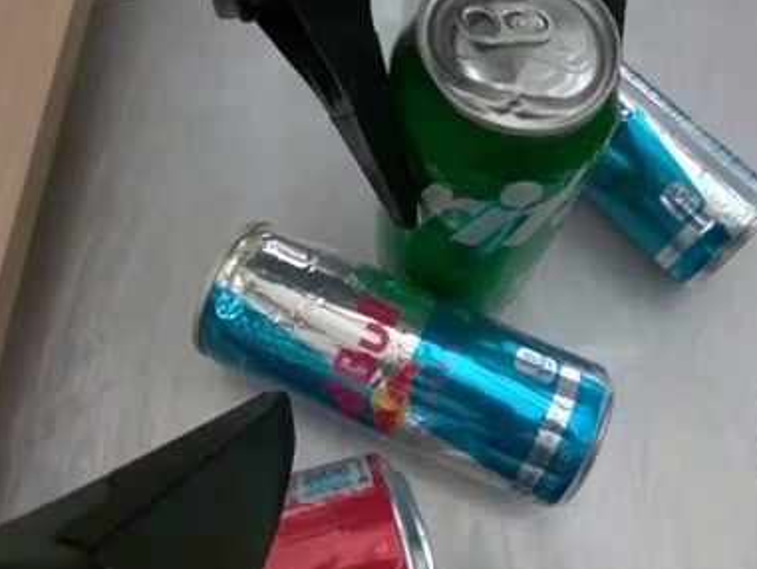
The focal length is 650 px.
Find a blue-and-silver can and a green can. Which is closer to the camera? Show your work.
Blue-and-silver can: pixel (410, 390), depth ≈ 20.4 cm
Green can: pixel (499, 142), depth ≈ 16.2 cm
Depths: 16.2 < 20.4
Answer: green can
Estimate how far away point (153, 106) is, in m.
0.284
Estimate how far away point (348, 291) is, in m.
0.209
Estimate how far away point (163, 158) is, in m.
0.275
